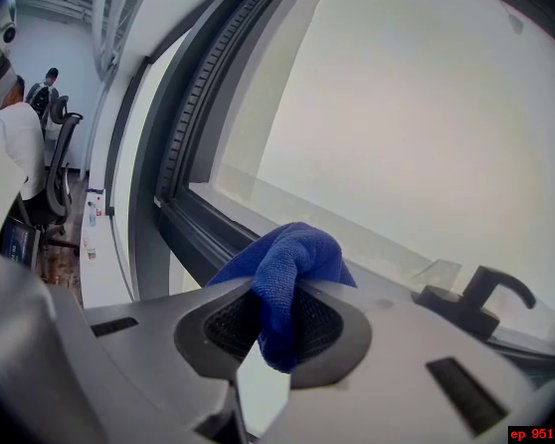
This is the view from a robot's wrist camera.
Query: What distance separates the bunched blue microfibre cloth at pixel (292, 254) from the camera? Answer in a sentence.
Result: The depth of the bunched blue microfibre cloth at pixel (292, 254) is 3.8 inches.
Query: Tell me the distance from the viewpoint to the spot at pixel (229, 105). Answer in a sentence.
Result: Seen from the camera, the spot at pixel (229, 105) lies at a depth of 7.7 inches.
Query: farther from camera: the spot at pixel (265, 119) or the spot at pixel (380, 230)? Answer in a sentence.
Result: In this photo, of the spot at pixel (265, 119) and the spot at pixel (380, 230), the more distant one is the spot at pixel (265, 119).
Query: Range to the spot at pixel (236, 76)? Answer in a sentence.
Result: The range from the camera to the spot at pixel (236, 76) is 6.8 inches.
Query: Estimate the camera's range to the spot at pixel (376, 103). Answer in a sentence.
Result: The distance between the lens and the spot at pixel (376, 103) is 4.8 inches.
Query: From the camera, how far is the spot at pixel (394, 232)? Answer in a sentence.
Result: From where the picture was taken, the spot at pixel (394, 232) is about 5.3 inches away.
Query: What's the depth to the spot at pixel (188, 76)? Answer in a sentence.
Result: Along the camera's viewing axis, the spot at pixel (188, 76) is 5.8 inches out.
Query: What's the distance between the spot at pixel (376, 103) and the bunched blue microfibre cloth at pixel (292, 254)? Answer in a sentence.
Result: The straight-line distance between the spot at pixel (376, 103) and the bunched blue microfibre cloth at pixel (292, 254) is 7.5 inches.
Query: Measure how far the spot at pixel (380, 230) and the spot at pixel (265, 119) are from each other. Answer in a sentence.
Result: distance from the spot at pixel (380, 230) to the spot at pixel (265, 119) is roughly 8.3 inches
